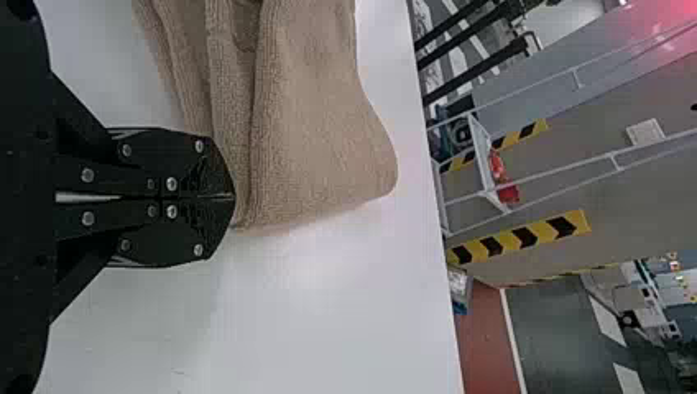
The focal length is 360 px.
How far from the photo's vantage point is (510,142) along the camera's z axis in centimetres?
219.9

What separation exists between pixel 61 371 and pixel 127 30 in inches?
7.89

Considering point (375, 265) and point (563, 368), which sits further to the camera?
point (563, 368)

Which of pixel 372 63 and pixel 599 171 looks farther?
pixel 599 171

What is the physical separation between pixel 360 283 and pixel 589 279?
655.6cm

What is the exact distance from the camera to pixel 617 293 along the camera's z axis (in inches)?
262.38

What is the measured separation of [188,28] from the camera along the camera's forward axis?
242mm

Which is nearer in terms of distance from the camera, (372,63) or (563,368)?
(372,63)

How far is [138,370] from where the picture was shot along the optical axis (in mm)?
169

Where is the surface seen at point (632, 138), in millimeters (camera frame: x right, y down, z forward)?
(1359, -278, 1727)

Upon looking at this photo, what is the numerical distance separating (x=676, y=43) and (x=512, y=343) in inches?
82.01

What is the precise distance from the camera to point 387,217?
0.371 m

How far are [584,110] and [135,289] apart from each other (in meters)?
2.307

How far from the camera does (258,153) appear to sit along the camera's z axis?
22.9 cm

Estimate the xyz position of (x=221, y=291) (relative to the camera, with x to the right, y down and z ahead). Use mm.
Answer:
(-79, 57, 213)

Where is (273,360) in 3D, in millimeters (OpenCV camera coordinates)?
(-50, 103, 222)

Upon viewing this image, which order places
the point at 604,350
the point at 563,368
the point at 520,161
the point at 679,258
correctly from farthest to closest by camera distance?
the point at 679,258, the point at 604,350, the point at 563,368, the point at 520,161

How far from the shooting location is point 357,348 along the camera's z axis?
0.276 metres

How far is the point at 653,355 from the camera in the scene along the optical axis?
8.220 m

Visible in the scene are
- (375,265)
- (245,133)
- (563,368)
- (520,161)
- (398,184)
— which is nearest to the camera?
(245,133)

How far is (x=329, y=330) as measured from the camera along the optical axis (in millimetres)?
262

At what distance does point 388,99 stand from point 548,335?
3.631m
